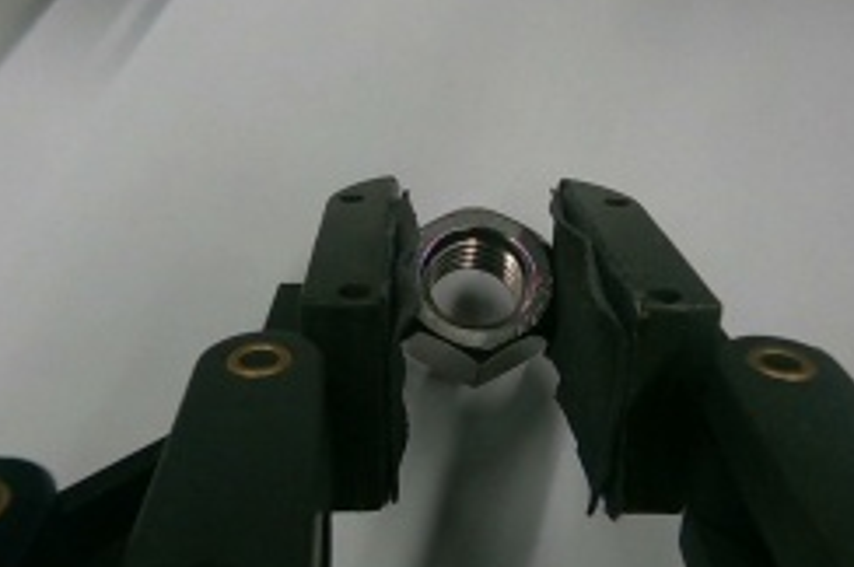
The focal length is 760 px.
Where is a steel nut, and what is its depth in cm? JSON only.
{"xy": [470, 348], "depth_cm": 9.1}
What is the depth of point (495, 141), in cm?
13.4
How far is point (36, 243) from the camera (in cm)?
12.2
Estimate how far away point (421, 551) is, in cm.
10.2
